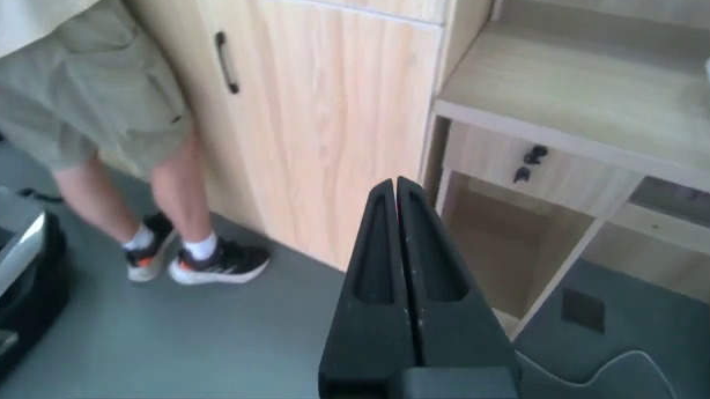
Depth to the cabinet door @ (322, 119), please. (in centimeters) Digits only. 69.9
Estimate the real-world distance between the cabinet door @ (322, 119) and the spot at (233, 80). (in centimeters) Digits only. 19.2
The spot at (221, 351) closer than the spot at (384, 22)? no
Compare the depth of the spot at (116, 63) and the spot at (286, 301); which is closer to the camera? spot at (116, 63)
i need the depth for the spot at (9, 72)
(in centimeters) Digits only. 61.3
Give me the depth of the spot at (233, 80). (in centimeters) Digits only. 73.7
